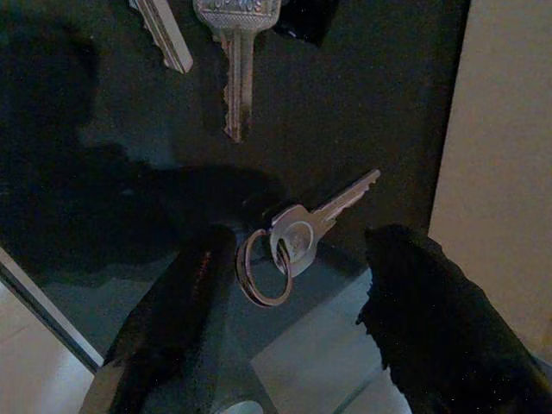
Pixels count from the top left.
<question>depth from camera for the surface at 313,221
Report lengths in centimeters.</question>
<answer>13.3 centimeters</answer>
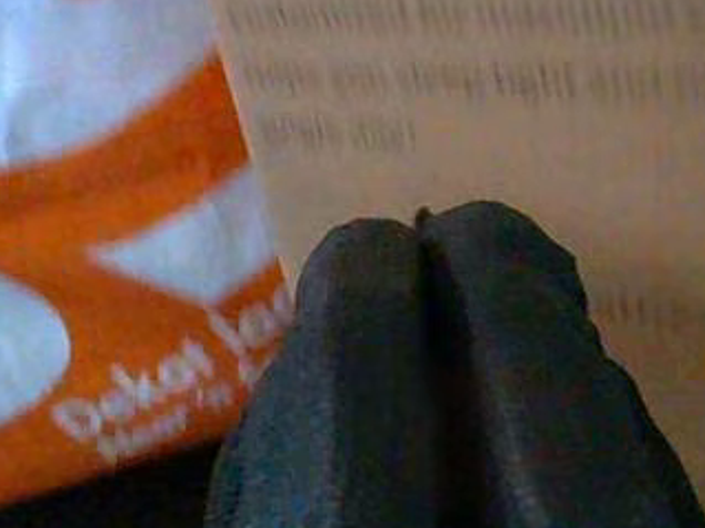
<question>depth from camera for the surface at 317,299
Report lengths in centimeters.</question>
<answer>7.8 centimeters</answer>
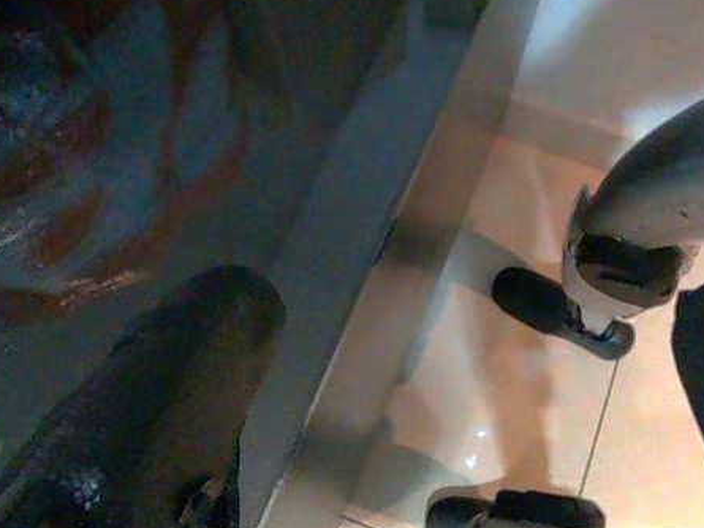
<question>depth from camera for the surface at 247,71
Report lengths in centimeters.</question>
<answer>27.5 centimeters</answer>
